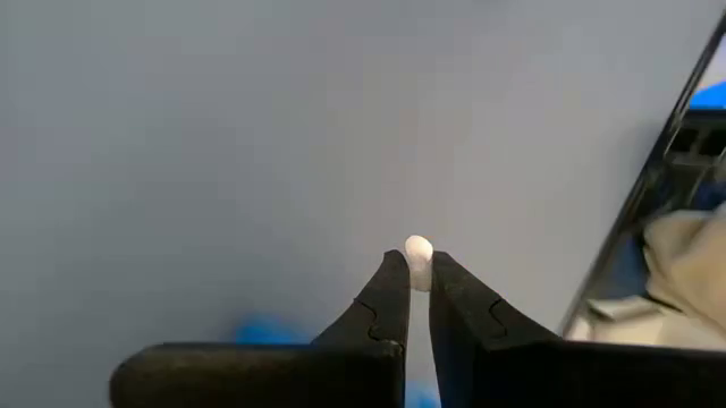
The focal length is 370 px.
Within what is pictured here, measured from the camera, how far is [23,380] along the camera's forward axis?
14.8cm

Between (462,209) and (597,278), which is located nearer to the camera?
(462,209)

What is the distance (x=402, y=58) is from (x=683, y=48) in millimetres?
354

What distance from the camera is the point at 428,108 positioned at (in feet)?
0.736

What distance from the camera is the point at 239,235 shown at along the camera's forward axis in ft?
0.596

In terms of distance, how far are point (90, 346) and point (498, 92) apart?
0.886ft

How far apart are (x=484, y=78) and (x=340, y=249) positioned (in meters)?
0.148

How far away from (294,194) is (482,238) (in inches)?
5.94

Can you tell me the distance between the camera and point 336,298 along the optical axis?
0.217 metres

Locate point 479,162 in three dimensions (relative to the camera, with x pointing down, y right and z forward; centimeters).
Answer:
(-3.1, 7.9, 25.5)

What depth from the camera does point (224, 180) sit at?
17.3 centimetres

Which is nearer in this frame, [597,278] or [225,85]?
[225,85]

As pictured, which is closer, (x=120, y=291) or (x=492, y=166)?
(x=120, y=291)

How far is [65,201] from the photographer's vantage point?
0.473 ft

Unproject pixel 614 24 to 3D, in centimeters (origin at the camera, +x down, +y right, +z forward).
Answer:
(-15.4, 20.8, 30.5)

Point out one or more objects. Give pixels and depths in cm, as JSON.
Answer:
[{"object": "tiny white trinket", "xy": [419, 254], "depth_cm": 10.1}]

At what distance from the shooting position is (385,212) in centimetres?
22.3

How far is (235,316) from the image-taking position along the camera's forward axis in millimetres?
188
